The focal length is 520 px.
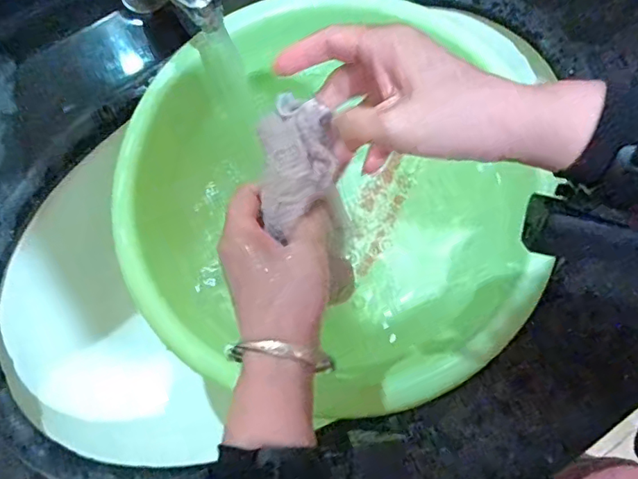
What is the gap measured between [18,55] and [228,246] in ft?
0.939

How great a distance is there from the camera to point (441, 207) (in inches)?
19.50

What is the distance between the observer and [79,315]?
1.586ft

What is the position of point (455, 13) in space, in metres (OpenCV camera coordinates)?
(0.119, -0.198, 0.457)

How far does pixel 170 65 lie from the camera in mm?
424

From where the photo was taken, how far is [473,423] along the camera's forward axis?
0.372 m

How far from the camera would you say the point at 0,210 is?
1.320ft

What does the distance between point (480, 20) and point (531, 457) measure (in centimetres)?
35.6

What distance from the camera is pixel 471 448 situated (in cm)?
37.1

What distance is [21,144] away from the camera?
1.371 ft

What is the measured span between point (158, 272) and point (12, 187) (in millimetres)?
135

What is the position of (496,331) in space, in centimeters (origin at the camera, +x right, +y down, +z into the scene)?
(12.6, 6.6, 37.9)

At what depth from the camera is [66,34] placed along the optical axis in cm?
43.9

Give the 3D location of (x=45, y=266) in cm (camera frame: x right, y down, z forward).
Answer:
(-24.6, 2.4, 46.8)

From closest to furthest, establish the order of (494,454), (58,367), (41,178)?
(494,454)
(41,178)
(58,367)

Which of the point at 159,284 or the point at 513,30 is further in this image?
the point at 513,30

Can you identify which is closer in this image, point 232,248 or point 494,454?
point 232,248

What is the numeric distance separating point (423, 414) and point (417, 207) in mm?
203

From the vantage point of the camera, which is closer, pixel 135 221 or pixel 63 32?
pixel 135 221

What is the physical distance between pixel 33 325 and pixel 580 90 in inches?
17.38

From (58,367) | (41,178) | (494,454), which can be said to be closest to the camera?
(494,454)

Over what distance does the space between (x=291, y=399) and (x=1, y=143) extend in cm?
32.8

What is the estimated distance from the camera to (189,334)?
1.277 feet
